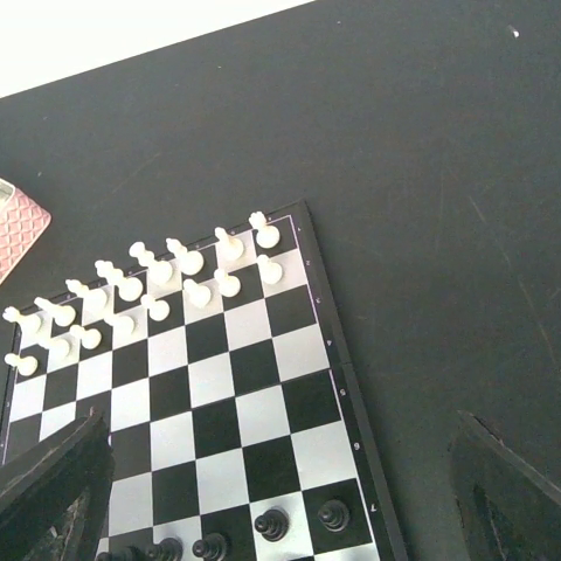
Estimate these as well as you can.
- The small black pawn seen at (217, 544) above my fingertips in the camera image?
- No
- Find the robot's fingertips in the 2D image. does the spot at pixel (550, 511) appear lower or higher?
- Lower
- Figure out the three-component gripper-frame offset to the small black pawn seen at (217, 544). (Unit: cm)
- 3.1 centimetres to the left, 16.3 centimetres down and 8.7 centimetres forward
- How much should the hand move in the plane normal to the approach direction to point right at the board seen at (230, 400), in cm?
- 2.8 centimetres to the left and 12.4 centimetres down
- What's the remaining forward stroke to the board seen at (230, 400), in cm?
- Around 15.8 centimetres
